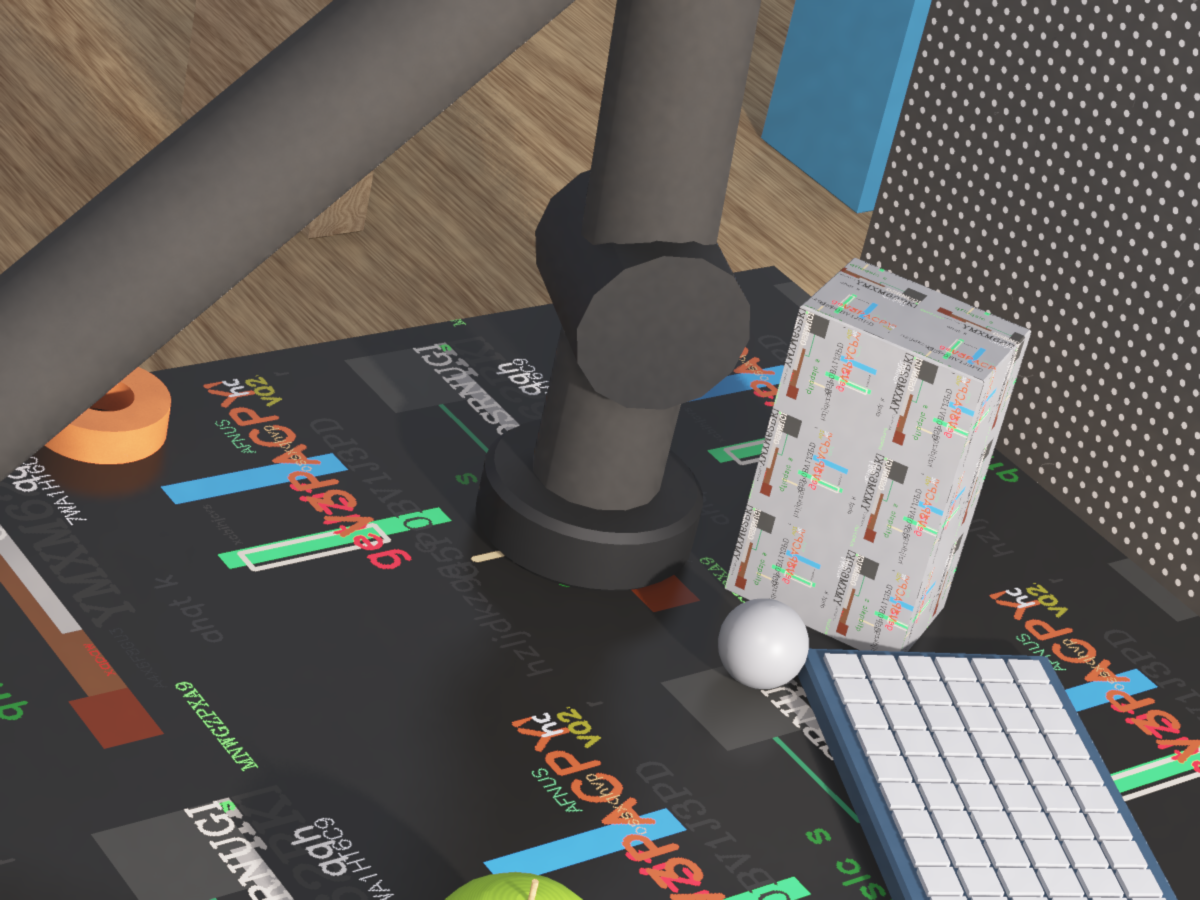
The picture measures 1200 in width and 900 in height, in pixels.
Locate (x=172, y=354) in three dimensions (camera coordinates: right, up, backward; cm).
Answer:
(-39.9, 8.9, -276.6)

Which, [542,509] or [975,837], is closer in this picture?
[975,837]

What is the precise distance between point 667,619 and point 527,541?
7.8 centimetres

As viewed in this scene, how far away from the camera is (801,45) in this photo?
3320 mm

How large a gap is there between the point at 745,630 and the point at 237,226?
0.328m

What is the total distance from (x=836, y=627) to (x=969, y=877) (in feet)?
0.634

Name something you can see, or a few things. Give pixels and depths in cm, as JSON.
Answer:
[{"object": "box", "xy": [875, 456], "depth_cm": 139.8}]

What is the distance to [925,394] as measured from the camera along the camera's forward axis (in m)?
1.372

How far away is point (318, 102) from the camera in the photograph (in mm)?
1208

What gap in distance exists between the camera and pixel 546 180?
3217 mm

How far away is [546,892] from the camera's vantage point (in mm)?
1144

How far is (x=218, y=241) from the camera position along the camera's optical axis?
47.39 inches

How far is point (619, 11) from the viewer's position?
1.326m

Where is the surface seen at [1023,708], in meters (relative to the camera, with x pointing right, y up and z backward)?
(0.201, -0.123, -1.404)

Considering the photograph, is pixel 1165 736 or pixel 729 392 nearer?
pixel 1165 736

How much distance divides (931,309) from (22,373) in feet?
1.469

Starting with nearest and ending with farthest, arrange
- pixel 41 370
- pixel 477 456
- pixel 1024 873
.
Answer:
pixel 41 370 → pixel 1024 873 → pixel 477 456

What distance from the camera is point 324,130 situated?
3.970 feet
